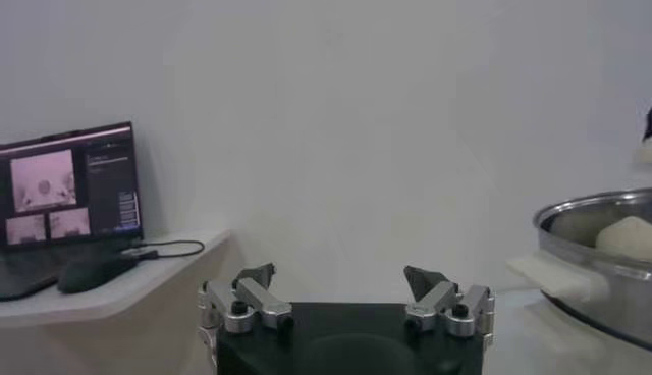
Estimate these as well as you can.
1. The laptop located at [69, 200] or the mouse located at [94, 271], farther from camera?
the laptop
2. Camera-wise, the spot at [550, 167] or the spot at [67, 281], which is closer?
the spot at [67, 281]
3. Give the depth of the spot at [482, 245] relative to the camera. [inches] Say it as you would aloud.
twenty-six inches
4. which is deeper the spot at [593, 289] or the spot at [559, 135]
the spot at [559, 135]
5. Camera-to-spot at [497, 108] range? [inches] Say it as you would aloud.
twenty-four inches
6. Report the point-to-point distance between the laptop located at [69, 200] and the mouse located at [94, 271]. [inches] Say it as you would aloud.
fourteen inches
